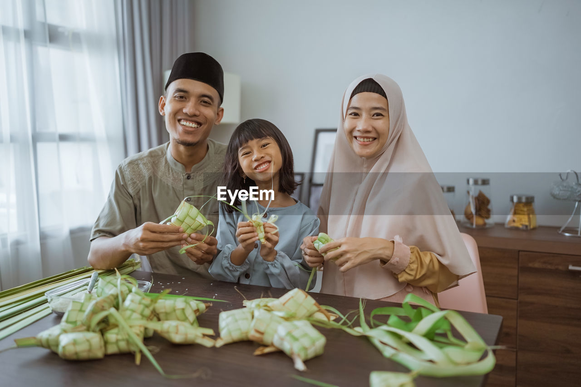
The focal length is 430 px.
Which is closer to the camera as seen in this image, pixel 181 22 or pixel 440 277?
pixel 440 277

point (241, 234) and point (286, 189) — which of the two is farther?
point (286, 189)

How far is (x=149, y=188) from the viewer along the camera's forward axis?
200cm

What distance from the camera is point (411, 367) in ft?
2.72

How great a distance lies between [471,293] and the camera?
1660mm

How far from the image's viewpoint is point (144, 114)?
336 cm

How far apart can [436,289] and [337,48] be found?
2334 mm

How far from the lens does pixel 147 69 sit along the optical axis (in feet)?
11.1

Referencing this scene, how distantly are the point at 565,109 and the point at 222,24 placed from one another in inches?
109

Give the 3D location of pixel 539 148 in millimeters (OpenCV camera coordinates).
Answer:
(1596, -292, 2750)

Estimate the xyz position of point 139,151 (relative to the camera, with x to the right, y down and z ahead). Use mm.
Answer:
(-1182, -331, 3354)

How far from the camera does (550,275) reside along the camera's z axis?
2291mm

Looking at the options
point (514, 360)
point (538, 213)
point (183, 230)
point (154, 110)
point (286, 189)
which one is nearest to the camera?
point (183, 230)

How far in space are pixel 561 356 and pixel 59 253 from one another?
306 centimetres

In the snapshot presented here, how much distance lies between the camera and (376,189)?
1665 millimetres

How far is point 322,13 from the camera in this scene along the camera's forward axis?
337cm

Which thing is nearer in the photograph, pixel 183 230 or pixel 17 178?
pixel 183 230

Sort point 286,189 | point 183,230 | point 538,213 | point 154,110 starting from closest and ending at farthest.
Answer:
point 183,230 < point 286,189 < point 538,213 < point 154,110

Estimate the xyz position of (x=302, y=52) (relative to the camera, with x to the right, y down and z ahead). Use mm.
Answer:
(97, -1136, 3457)

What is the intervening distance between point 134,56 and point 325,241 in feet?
8.82

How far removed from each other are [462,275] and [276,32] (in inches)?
107

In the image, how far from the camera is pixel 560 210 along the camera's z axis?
2.71 meters

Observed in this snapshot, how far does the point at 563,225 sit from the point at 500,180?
0.45 meters
